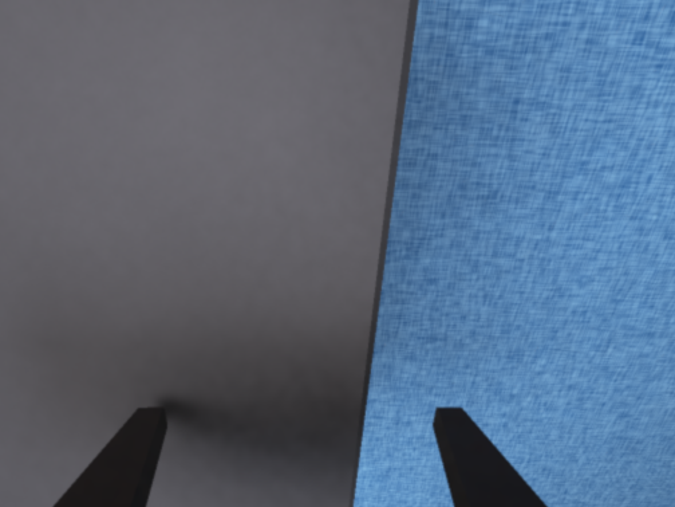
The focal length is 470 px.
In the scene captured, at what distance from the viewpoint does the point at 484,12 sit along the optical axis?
0.645 m

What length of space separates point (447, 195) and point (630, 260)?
374mm

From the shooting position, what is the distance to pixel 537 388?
1064mm

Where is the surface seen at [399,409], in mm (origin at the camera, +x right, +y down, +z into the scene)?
(138, 350, 1081)

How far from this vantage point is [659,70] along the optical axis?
70.6 cm

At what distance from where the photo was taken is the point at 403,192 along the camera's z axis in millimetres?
786

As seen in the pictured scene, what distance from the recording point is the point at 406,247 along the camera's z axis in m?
0.845

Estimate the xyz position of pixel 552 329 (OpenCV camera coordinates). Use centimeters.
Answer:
(42.5, 14.9, 97.2)

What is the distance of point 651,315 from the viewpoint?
38.06 inches

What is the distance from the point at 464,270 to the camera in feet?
2.888

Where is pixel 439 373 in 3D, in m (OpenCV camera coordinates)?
(0.216, 0.253, 1.024)

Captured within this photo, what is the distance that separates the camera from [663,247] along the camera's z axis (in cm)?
87.9

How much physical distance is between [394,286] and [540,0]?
1.645 feet

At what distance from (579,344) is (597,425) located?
28.0cm

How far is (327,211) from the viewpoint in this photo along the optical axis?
9.9cm
